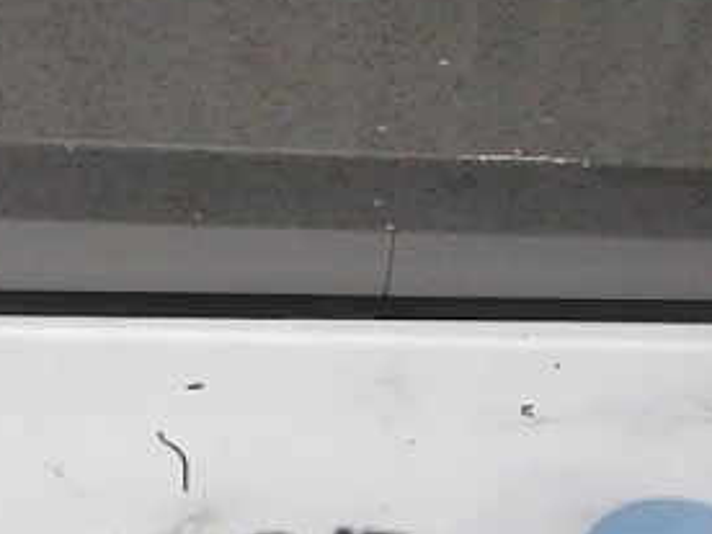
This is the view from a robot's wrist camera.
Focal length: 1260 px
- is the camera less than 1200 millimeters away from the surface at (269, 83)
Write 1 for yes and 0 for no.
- 1
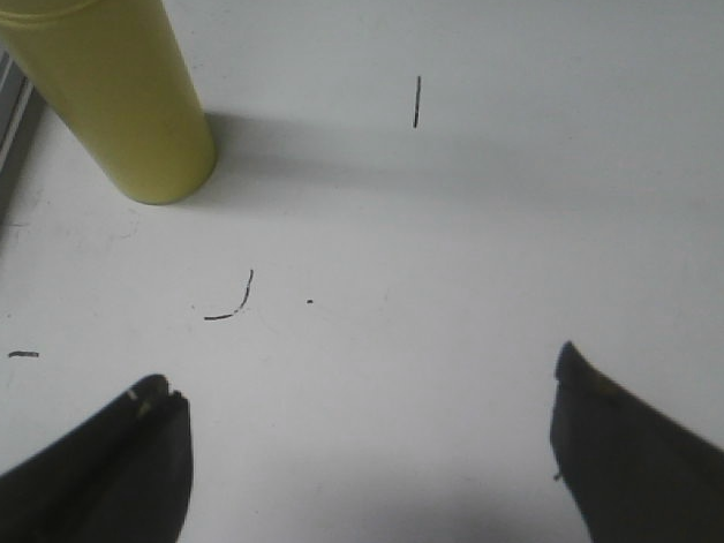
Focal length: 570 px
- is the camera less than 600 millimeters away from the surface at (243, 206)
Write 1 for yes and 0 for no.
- 1
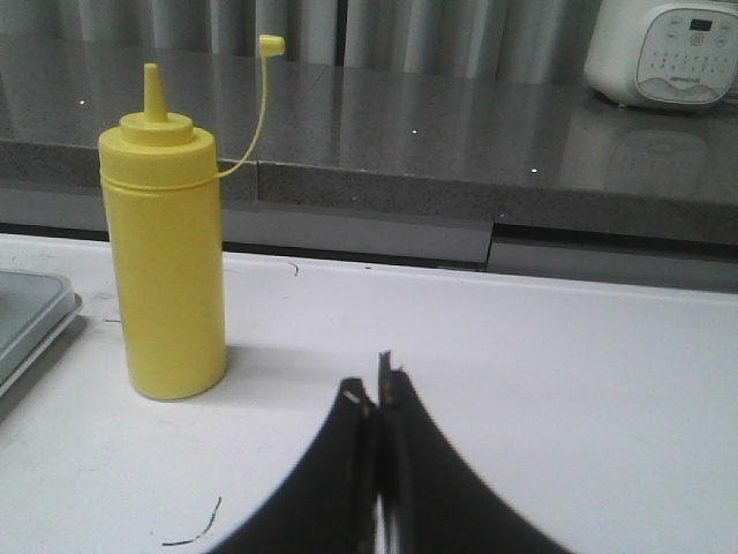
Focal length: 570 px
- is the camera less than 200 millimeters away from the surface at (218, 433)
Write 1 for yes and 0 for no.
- 0
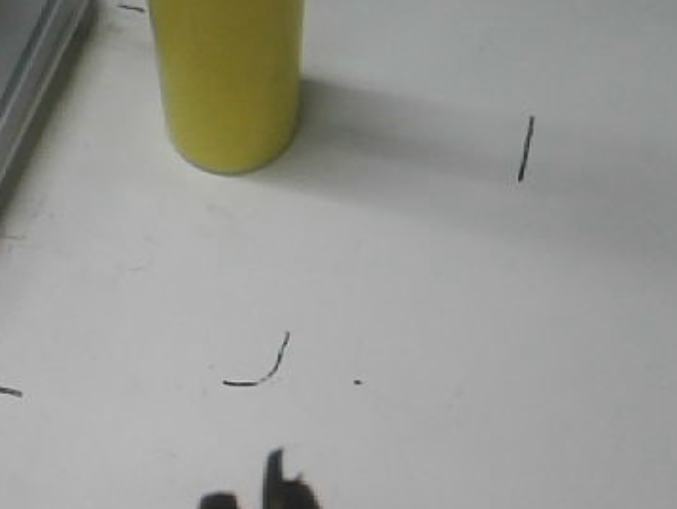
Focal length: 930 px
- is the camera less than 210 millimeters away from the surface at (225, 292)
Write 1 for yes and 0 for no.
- 0
